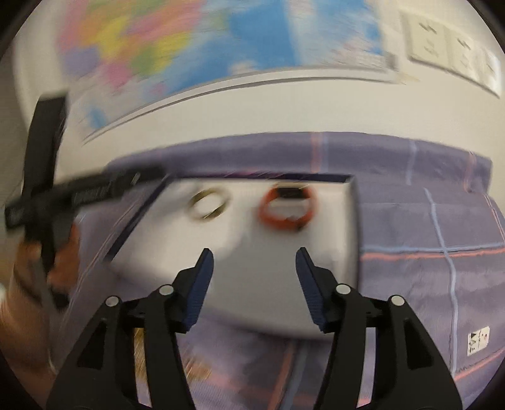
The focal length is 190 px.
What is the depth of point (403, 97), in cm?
20.3
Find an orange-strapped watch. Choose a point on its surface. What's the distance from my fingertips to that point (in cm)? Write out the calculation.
Where the fingertips would meet: pixel (255, 256), depth: about 12.9 cm
Orange-strapped watch: pixel (288, 191), depth: about 24.2 cm
Ahead = object depth - fingertip depth = 24.2 - 12.9 = 11.3 cm
Right of the fingertips: about 4.2 cm
Down from the fingertips: about -5.1 cm
Distance = sqrt(ahead^2 + right^2 + down^2) = sqrt(11.3^2 + 4.2^2 + (-5.1)^2) = 13.1 cm
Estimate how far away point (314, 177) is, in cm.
23.9
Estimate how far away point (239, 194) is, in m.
0.28
